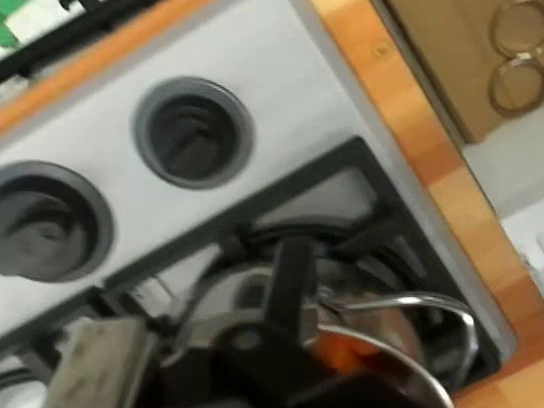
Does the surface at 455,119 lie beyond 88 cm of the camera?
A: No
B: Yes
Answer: A: No
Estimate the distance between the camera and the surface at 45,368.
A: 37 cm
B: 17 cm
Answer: A: 37 cm
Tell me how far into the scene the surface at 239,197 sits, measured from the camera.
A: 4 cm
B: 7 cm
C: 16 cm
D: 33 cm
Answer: D: 33 cm
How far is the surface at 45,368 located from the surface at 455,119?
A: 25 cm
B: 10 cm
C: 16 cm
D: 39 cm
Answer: A: 25 cm
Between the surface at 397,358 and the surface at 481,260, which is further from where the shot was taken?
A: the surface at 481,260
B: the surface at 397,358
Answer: A: the surface at 481,260
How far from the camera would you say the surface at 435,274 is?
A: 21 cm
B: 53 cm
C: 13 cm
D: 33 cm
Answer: D: 33 cm
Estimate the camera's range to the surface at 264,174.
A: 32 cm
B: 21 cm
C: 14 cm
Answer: A: 32 cm
